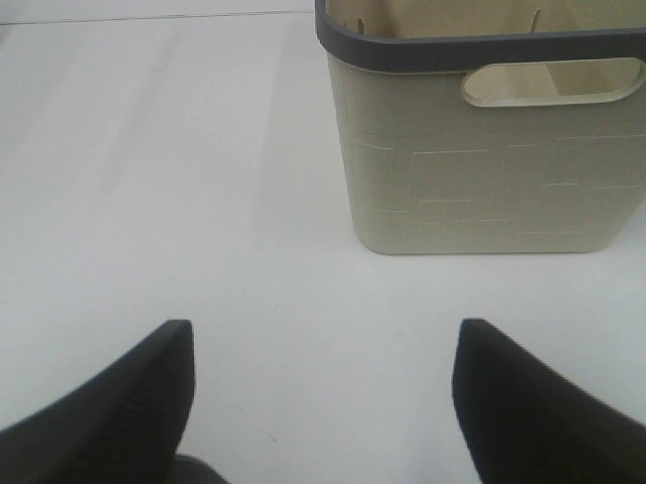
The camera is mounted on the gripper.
the beige basket at (485, 193) depth value (cm) = 35.9
d(the spot at pixel (588, 414), the beige basket at (485, 193)) (cm) = 29.5
the spot at pixel (436, 288)/the spot at pixel (588, 414) closer to camera = spot at pixel (588, 414)
the spot at pixel (313, 220) distance from the spot at pixel (436, 288) (cm) = 12.7
lens-to-spot at pixel (92, 42) distance (cm) = 67.8
the spot at pixel (313, 220) range from camera (cm) = 46.4
